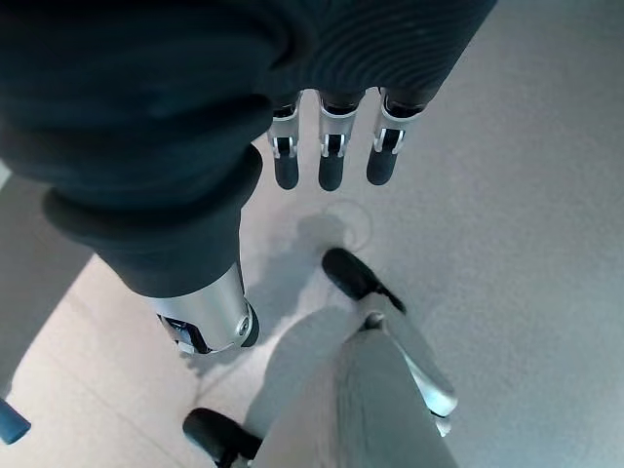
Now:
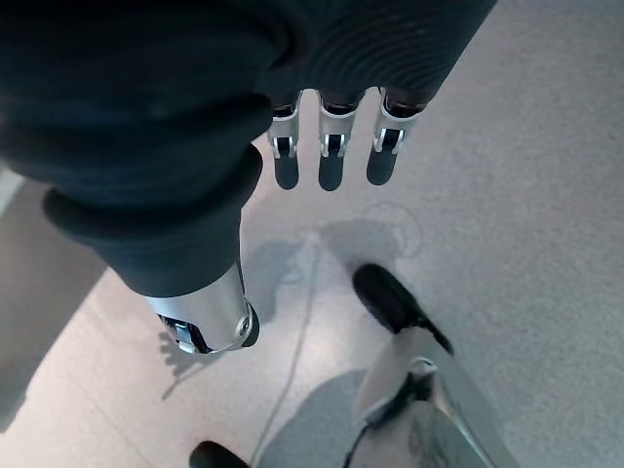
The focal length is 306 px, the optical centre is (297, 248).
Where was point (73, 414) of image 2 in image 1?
[63, 398]
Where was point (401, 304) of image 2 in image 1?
[360, 278]
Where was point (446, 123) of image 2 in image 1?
hidden
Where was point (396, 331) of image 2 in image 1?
[359, 299]
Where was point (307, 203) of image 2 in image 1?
[280, 195]
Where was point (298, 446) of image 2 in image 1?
[279, 402]
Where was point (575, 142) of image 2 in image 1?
[492, 145]
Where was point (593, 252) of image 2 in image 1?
[504, 231]
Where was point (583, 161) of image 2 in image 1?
[497, 160]
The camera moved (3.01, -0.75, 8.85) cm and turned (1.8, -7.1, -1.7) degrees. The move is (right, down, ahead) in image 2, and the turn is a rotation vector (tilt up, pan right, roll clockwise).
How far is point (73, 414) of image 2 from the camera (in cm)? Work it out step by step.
Same point in image 1: (63, 398)
Lens distortion: small
Corrected for the turn = (63, 398) rotated by (-1.8, 7.1, 1.7) degrees = (111, 391)
Shift in x = 111 - 73 = 38 px
Pixels from centre = 111 - 297 = -186 px
Depth = (focal length * move right - pixels from centre * move ahead) / shift = (306 * 3.01 - (-186) * 8.85) / 38 = (921.06 - (-1646.1)) / 38 = 2567.16 / 38 = 67.6 cm
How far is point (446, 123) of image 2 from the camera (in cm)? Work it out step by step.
Same point in image 1: hidden, so can't triangulate
Estimated depth: about 53.9 cm
